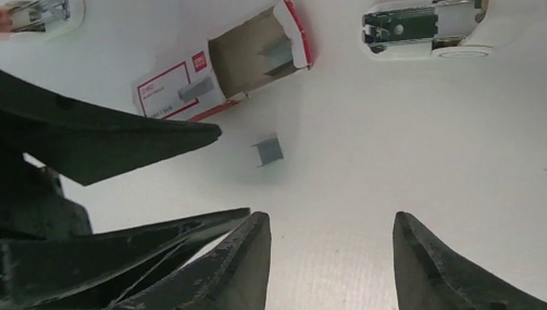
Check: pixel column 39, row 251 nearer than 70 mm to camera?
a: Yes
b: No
b
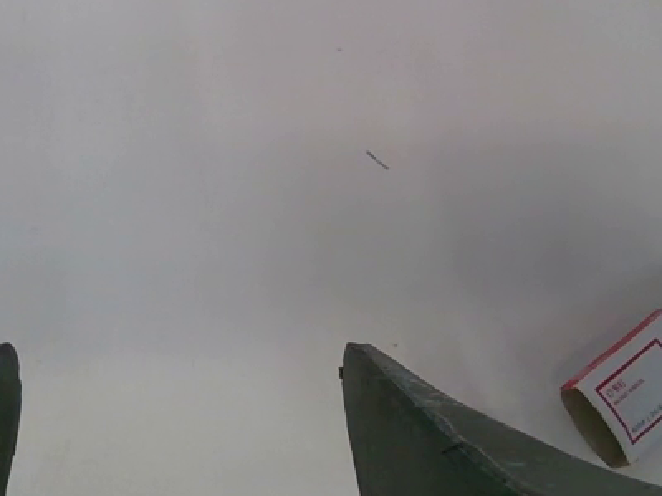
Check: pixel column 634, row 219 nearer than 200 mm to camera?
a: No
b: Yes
a
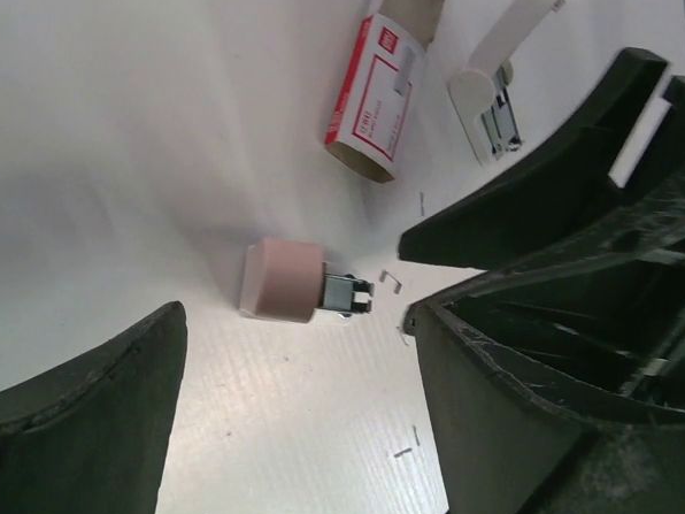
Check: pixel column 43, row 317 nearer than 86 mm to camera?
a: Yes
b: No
b
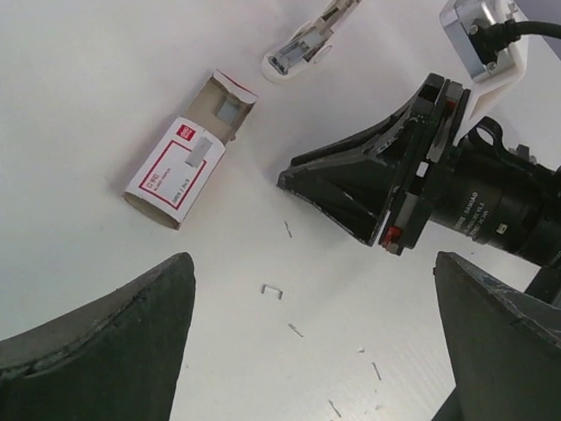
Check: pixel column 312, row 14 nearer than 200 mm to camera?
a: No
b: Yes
a
